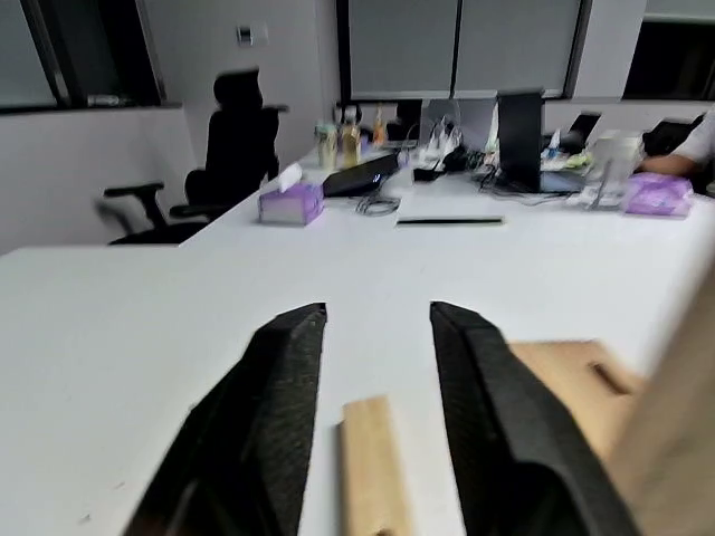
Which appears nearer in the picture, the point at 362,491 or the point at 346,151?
the point at 362,491

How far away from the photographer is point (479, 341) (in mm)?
70

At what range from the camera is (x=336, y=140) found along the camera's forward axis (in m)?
1.199

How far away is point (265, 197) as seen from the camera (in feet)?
2.185

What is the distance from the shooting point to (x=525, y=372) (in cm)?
6.3

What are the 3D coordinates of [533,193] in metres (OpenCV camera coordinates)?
(0.430, -0.252, 0.887)

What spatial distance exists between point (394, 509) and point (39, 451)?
24.5 centimetres

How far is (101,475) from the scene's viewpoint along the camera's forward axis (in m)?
0.216

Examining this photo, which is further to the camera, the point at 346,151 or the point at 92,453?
the point at 346,151

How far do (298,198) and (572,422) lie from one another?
2.125 ft

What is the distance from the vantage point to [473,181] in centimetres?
103.8

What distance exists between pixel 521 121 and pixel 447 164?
0.933ft

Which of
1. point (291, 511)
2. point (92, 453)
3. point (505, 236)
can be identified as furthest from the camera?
point (505, 236)

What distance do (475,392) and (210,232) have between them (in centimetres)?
67.7

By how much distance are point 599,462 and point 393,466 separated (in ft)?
0.556

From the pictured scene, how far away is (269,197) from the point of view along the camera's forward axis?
664mm

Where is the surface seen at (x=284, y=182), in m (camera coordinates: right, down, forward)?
(-0.168, -0.214, 0.672)

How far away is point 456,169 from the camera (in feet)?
3.717

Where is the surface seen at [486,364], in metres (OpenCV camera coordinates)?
(0.022, 0.014, 0.064)

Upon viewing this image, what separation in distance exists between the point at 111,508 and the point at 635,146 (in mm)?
908

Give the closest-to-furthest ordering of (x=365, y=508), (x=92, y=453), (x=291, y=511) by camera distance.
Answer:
(x=291, y=511), (x=365, y=508), (x=92, y=453)

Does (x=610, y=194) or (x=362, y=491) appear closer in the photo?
(x=362, y=491)

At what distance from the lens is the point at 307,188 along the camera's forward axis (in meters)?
0.686
